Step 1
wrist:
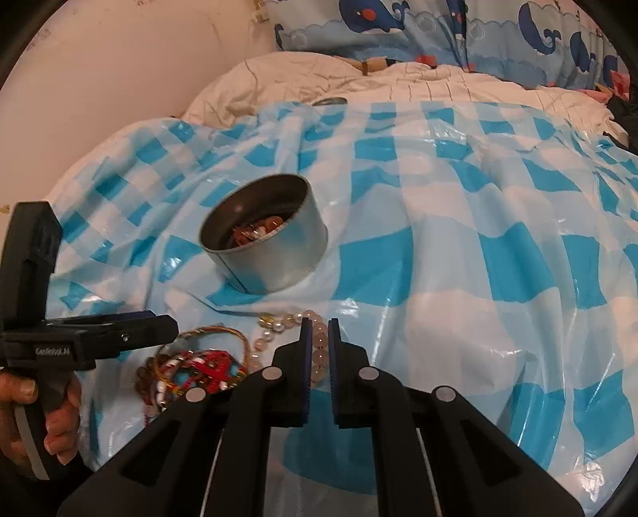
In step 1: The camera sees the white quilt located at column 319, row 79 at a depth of 71.0 cm.
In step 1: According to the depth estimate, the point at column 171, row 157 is 40.3 cm from the camera.
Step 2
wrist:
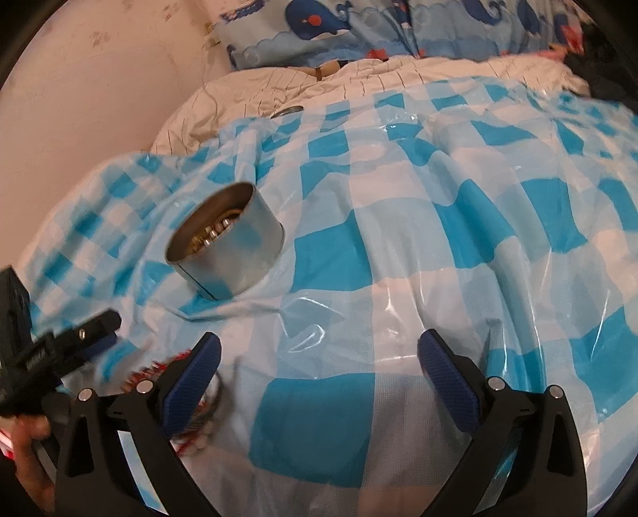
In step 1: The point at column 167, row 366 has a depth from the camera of 13.6 cm.
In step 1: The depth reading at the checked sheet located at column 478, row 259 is 13.0 cm.
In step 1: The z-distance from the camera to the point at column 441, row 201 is 16.5 cm.
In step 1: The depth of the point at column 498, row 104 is 30.2 cm.
